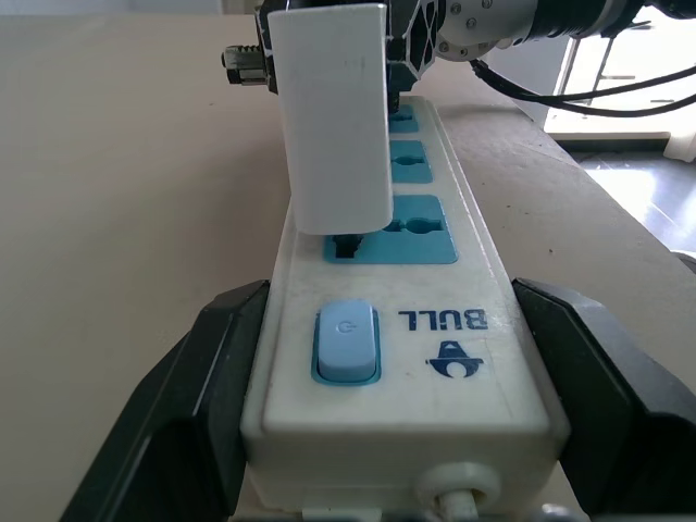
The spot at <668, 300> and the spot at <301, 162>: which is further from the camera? the spot at <668, 300>
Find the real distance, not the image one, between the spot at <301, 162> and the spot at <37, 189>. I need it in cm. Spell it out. seventeen centimetres
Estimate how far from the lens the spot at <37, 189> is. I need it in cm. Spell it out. nineteen centimetres
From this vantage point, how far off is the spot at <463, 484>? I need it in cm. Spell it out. seven centimetres
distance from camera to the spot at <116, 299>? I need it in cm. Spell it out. fourteen centimetres
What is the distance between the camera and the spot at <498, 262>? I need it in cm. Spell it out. eleven centimetres
